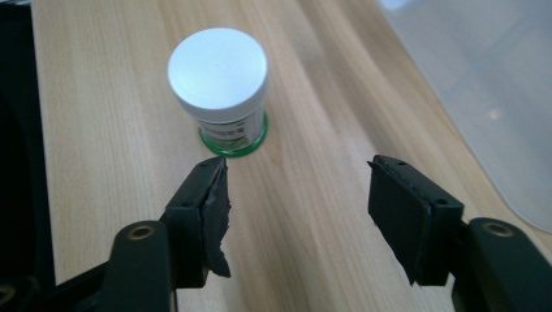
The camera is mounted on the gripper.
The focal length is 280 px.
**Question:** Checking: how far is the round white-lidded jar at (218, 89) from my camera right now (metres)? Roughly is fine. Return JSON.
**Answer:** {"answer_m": 0.11}

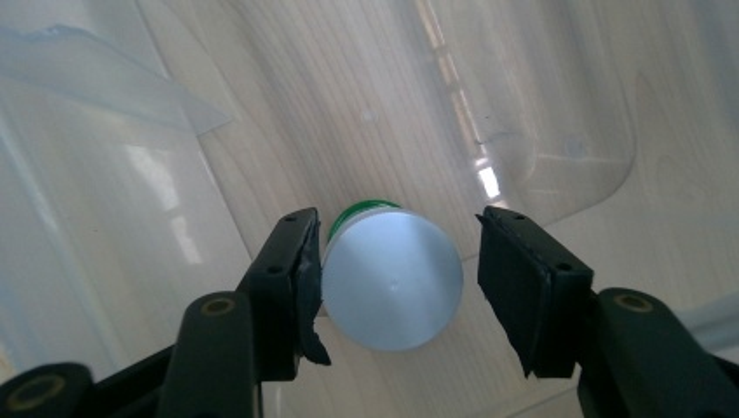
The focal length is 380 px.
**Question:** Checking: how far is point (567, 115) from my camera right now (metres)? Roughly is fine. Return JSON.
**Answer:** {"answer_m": 0.16}

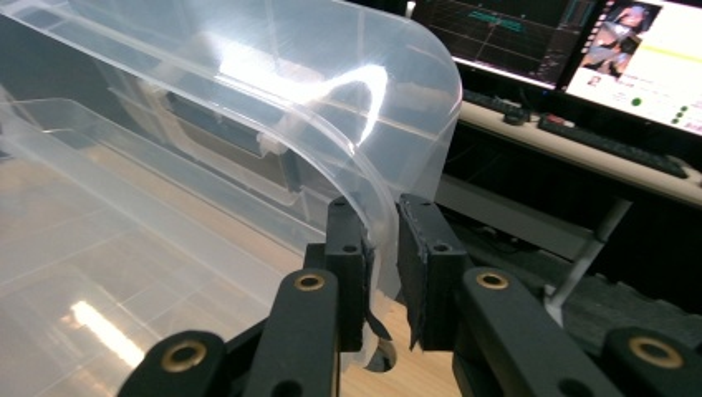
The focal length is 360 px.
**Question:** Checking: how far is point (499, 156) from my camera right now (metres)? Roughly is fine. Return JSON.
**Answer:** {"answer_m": 1.74}

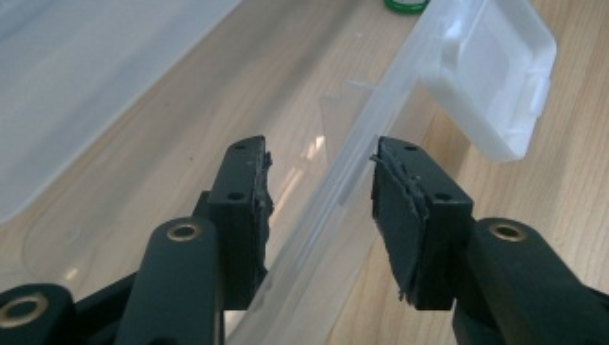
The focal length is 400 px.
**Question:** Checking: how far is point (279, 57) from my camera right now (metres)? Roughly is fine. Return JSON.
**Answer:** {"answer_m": 0.28}

